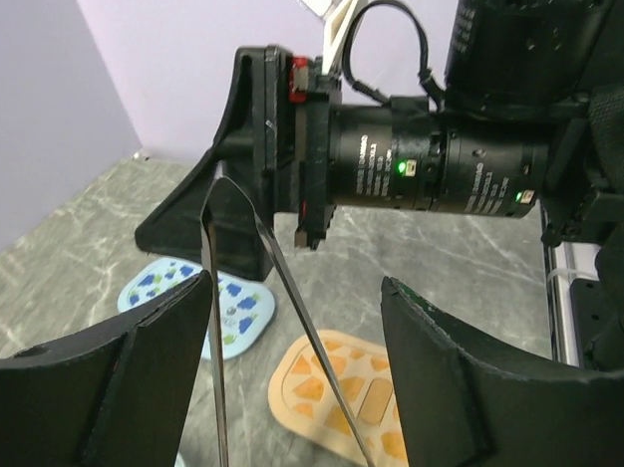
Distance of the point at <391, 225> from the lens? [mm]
507mm
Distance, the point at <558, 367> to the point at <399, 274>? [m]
0.378m
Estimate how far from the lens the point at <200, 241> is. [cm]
19.8cm
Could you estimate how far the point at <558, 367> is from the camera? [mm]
69mm
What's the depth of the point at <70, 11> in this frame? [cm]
60.0cm
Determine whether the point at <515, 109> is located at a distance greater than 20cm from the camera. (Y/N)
N
